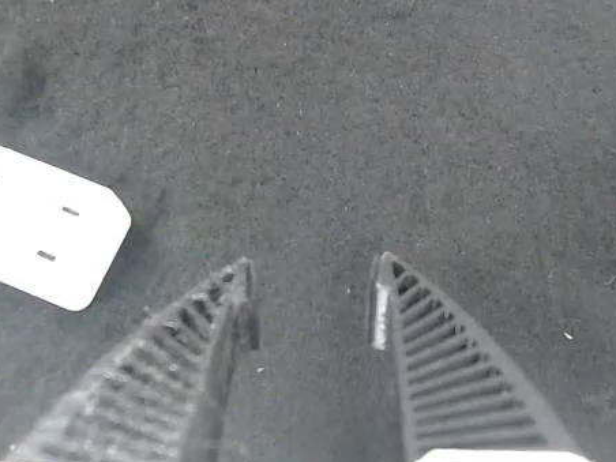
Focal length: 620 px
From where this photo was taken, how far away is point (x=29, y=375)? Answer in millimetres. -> 158
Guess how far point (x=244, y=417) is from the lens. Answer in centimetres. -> 16.0
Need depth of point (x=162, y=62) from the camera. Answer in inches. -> 7.4
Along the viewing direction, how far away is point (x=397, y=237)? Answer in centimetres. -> 17.7
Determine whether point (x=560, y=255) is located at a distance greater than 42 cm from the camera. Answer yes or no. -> No
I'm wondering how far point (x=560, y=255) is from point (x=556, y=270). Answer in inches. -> 0.2
